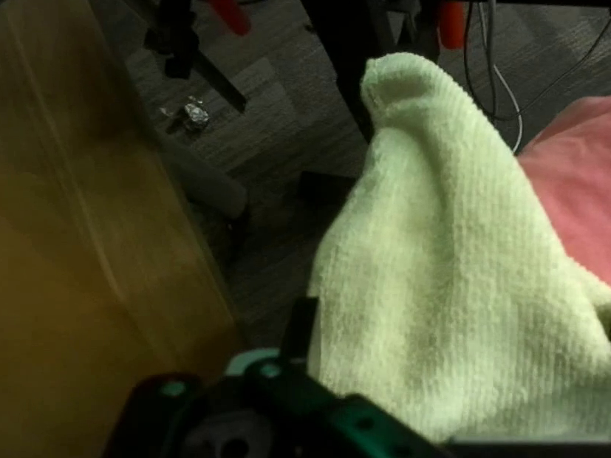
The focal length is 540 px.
Now determine: the yellow-green towel at column 436, row 253 or the point at column 314, row 132, which is farther from the camera?
Answer:
point at column 314, row 132
Estimate the camera's range to the point at column 511, row 414. In mm, please.
Answer:
134
Looking at this photo, is the point at column 94, row 387 farther from the camera than the point at column 329, row 330? Answer yes or no.
Answer:
yes
How far is the point at column 214, row 123 from me, looking through this camera? In mm, please.
Answer:
1572
camera to the point at column 473, row 66 distance pls
In mm, please.
Answer:
1302
